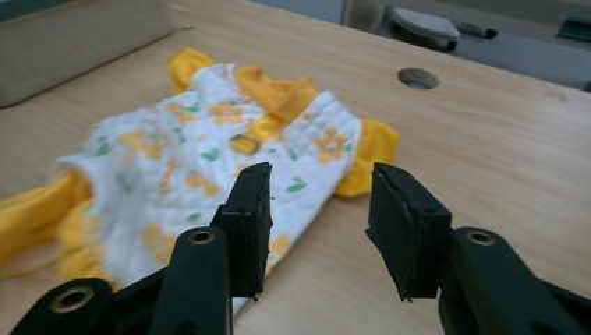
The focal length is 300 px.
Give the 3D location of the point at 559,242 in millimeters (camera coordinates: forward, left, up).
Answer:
(215, -189, -54)

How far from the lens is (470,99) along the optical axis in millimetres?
334

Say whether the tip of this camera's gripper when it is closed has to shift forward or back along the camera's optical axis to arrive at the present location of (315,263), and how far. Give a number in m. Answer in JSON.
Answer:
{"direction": "forward", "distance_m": 0.087}

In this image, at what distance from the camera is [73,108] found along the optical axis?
30.5 centimetres

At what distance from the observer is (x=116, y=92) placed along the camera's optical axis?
0.326 m

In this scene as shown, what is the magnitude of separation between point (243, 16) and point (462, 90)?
33.6 cm

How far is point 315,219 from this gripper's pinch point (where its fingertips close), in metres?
0.115

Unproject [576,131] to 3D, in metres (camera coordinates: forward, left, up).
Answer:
(0.301, -0.281, 0.035)

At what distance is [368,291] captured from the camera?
7.38 inches

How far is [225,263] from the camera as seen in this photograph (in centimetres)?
6.0

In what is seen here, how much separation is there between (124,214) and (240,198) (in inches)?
5.57

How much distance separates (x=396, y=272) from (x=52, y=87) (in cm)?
39.9

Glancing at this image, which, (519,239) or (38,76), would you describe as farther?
(38,76)

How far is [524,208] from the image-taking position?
0.770 feet

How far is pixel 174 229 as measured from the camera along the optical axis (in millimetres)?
193

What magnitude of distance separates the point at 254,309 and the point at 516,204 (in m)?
0.214

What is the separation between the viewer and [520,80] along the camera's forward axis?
0.366 m

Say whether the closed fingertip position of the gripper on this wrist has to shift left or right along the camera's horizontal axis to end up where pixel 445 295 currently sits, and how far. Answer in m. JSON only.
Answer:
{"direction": "right", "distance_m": 0.026}

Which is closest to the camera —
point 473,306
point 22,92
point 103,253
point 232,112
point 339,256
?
point 473,306

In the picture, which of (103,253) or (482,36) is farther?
(482,36)

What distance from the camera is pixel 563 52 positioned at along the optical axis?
1.549 m

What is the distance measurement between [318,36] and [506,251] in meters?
0.420

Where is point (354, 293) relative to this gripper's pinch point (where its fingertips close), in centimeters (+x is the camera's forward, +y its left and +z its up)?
(7.4, -2.8, -7.2)

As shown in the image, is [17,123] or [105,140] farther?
[17,123]

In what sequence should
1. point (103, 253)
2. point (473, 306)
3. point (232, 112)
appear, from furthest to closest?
point (232, 112) > point (103, 253) > point (473, 306)

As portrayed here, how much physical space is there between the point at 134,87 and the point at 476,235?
0.359 meters

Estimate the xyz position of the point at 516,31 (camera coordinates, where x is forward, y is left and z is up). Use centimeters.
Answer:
(104.6, -77.0, 47.2)
